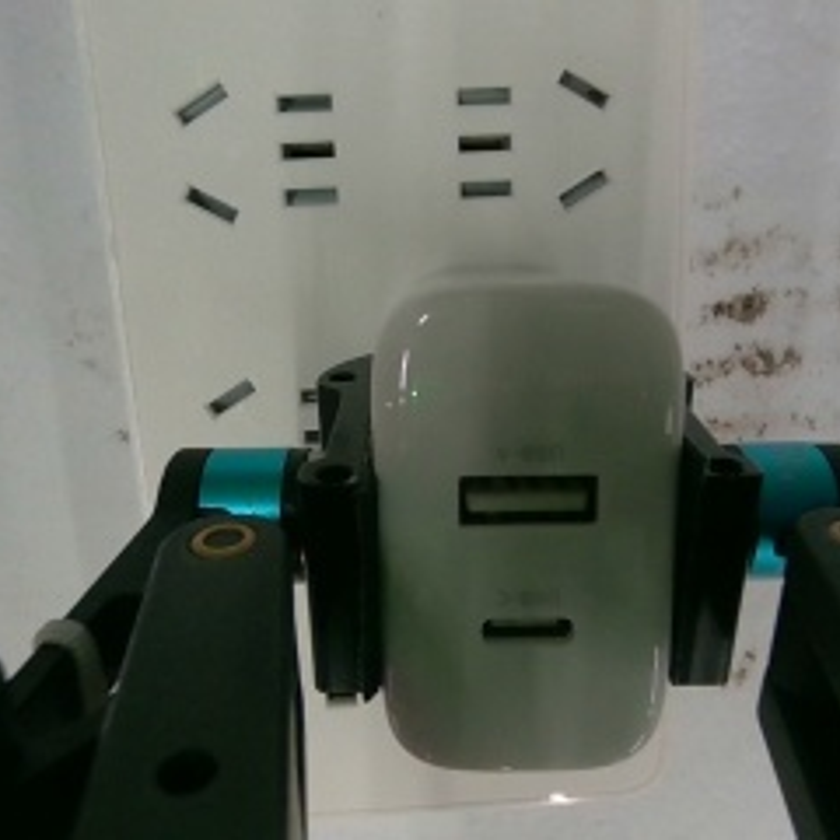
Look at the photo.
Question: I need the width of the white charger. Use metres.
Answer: 0.033 metres

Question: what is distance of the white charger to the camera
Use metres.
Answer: 0.083 metres

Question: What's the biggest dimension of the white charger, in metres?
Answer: 0.057 metres

